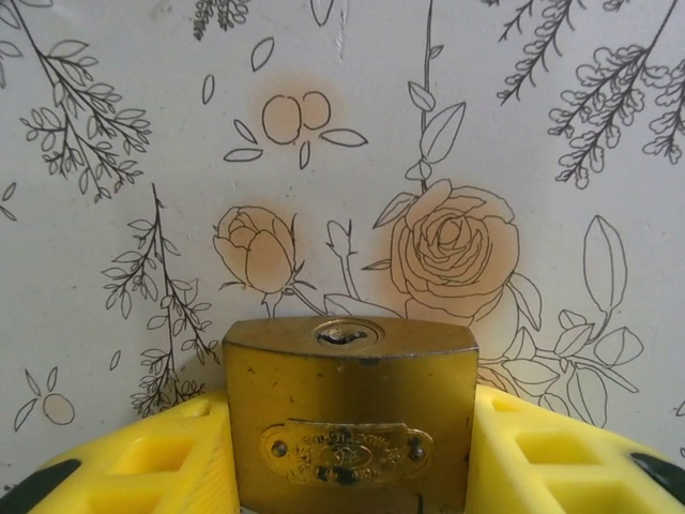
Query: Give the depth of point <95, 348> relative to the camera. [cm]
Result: 9.5 cm.
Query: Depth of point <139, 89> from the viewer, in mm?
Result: 78 mm.
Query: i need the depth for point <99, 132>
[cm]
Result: 8.1 cm.
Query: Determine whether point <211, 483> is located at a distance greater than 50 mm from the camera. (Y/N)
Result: Y.
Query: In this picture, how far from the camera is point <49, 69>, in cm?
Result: 7.8 cm.
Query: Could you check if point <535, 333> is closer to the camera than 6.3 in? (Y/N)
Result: Y.
